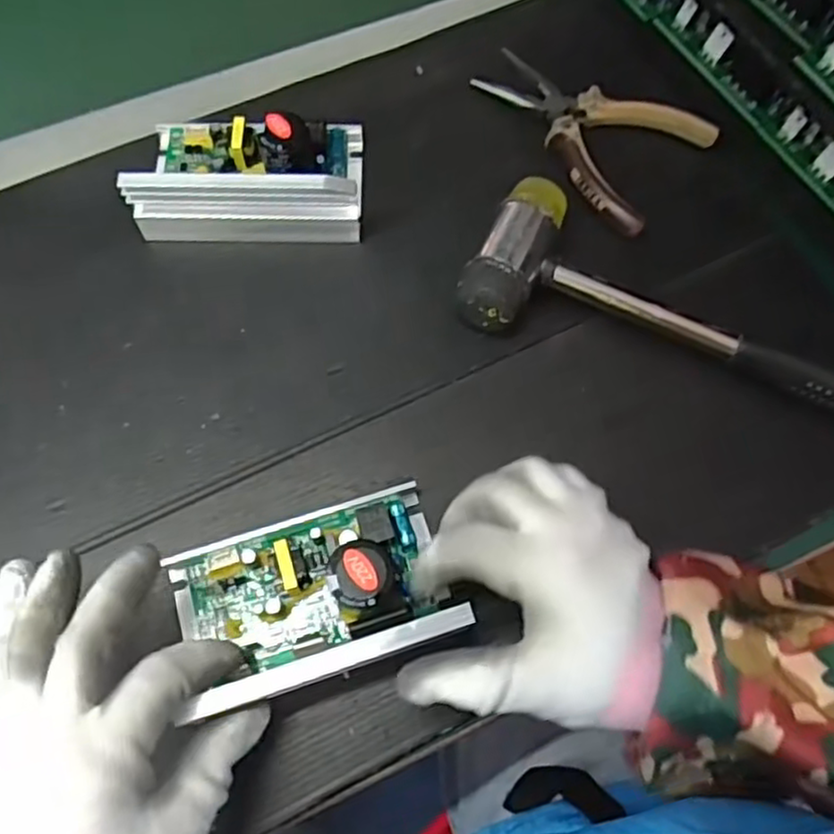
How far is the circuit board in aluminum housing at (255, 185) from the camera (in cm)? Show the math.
Edge pixels: (115, 179), (363, 182)
Actual span parallel to the image plane ≈ 14.6 cm
Apparent span = √((363 − 115)² + (182 − 179)²) = 248 px
Focal length ≈ 720 px
Depth = focal length × actual span ÷ apparent span = 720 × 14.6 ÷ 248 = 42.4 cm
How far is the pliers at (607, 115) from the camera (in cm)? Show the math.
Edge pixels: (470, 80), (645, 226)
Actual span parallel to the image plane ≈ 14.4 cm
Apparent span = √((645 − 470)² + (226 − 80)²) = 228 px
Depth = focal length × actual span ÷ apparent span = 720 × 14.4 ÷ 228 = 45.5 cm
